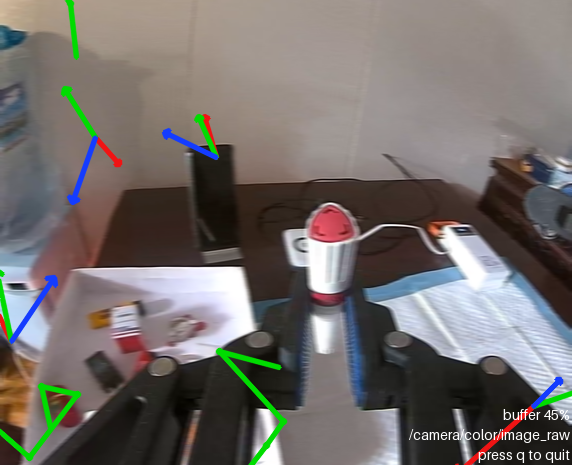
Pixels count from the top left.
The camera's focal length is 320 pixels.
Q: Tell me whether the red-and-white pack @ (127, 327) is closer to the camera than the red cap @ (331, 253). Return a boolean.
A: false
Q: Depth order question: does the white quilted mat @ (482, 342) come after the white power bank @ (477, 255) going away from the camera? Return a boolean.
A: false
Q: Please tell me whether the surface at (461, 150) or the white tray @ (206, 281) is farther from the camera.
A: the surface at (461, 150)
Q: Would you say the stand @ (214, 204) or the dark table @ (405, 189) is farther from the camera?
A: the dark table
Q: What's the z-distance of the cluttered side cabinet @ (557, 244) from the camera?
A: 63.8 cm
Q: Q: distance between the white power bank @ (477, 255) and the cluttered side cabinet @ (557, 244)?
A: 46.0 cm
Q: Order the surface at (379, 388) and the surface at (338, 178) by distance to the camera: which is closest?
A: the surface at (379, 388)
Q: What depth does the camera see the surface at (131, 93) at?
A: 57.5 cm
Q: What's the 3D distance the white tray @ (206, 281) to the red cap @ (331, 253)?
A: 35.9 cm
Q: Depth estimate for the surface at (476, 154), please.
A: 83.4 cm
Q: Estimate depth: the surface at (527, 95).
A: 73.7 cm
